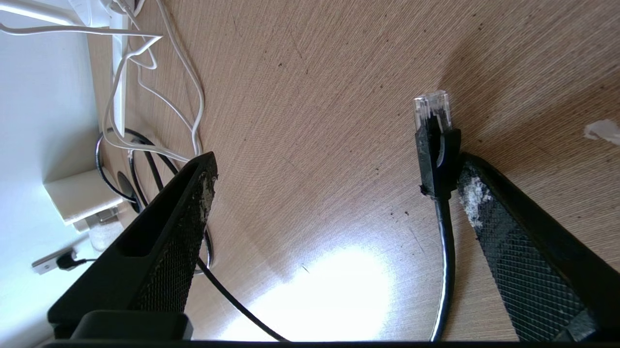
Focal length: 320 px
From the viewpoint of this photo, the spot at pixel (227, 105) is 242 mm away.
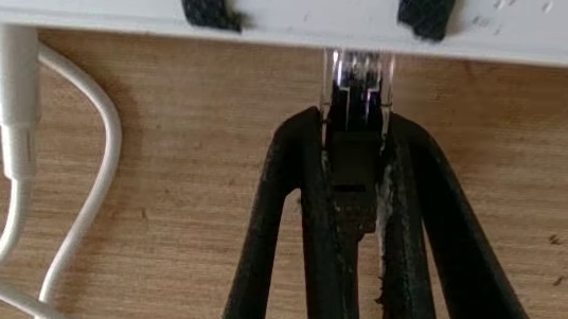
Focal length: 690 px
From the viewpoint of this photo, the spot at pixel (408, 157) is 116 mm away.
